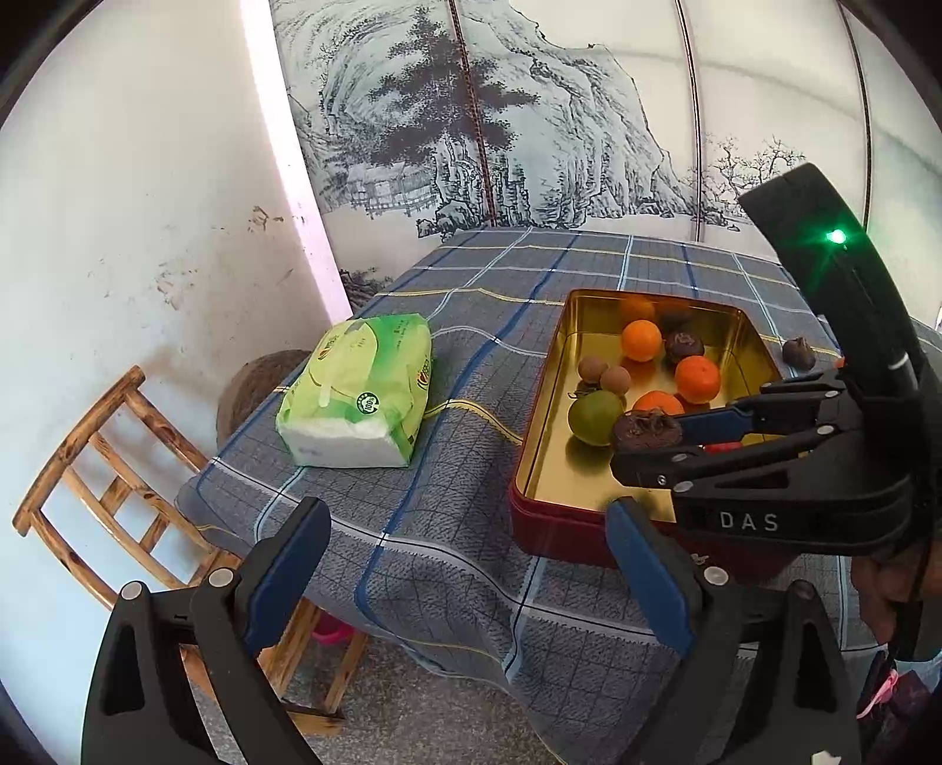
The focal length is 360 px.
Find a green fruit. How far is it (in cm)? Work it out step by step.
Position in the image: (593, 412)
Edge pixels: (582, 441), (605, 391)
Size in pixels = √((605 - 582)² + (441 - 391)²) = 55 px
Real size ≈ 3.6 cm
Distance from the camera = focal length × real size / size in pixels = 360 × 3.6 / 55 = 23.6 cm
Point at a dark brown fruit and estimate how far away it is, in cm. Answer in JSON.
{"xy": [682, 343], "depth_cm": 27.7}
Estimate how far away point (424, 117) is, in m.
0.647
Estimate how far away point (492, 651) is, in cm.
14.6
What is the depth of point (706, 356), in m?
0.293
